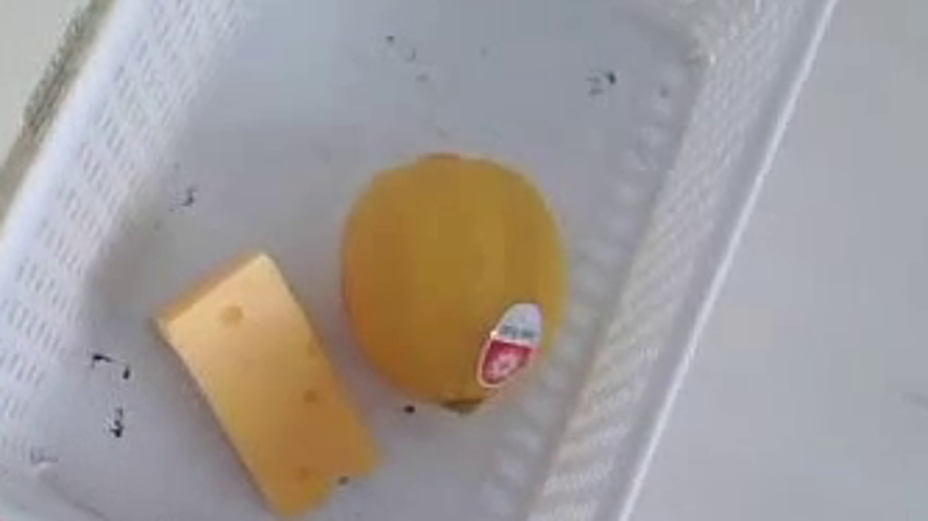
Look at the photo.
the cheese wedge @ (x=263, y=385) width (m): 0.033
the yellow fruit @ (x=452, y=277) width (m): 0.055
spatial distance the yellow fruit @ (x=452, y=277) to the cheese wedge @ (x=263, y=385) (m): 0.058
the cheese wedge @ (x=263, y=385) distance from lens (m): 0.350
